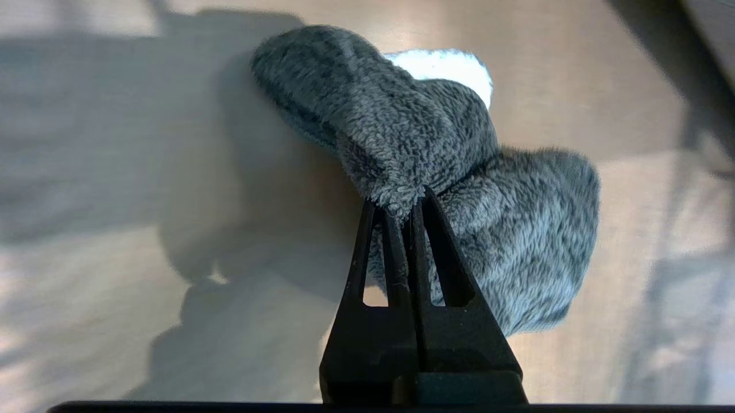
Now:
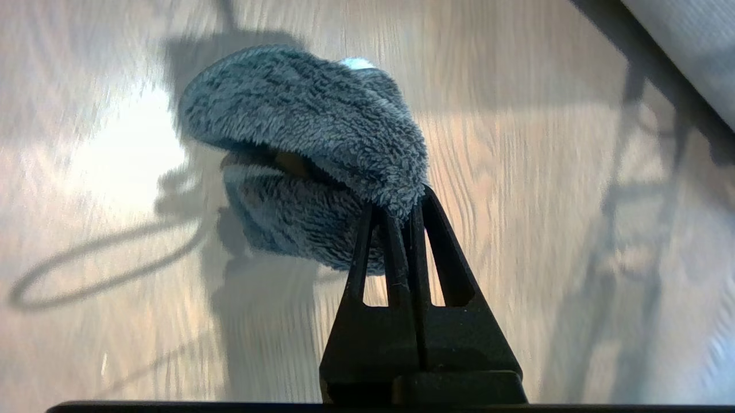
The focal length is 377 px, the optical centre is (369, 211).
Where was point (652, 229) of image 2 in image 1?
[704, 314]
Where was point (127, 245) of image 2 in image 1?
out of view
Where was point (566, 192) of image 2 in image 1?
[600, 275]
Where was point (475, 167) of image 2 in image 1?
hidden
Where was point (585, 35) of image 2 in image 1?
[636, 63]
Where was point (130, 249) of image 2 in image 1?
out of view
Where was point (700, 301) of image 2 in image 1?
out of view
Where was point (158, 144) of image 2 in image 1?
out of view
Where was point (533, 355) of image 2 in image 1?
out of view
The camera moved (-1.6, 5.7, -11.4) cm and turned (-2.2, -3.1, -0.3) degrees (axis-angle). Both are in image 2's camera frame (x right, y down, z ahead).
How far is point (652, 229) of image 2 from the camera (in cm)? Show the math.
In image 1: (704, 314)
Lens distortion: small
With the camera's turn undone = (704, 314) rotated by (2.2, 3.1, 0.3) degrees = (738, 305)
Disparity in x = 738 - 652 = 86 px
Pixels from centre = 738 - 369 = 369 px
Depth = (focal length * move right - pixels from centre * move ahead) / disparity = (377 * (-1.6) - 369 * (-11.4)) / 86 = (-603.2 - (-4206.6)) / 86 = 3603.4 / 86 = 41.9 cm
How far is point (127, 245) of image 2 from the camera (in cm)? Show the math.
In image 1: out of view, so can't triangulate
Estimated depth: about 25.6 cm
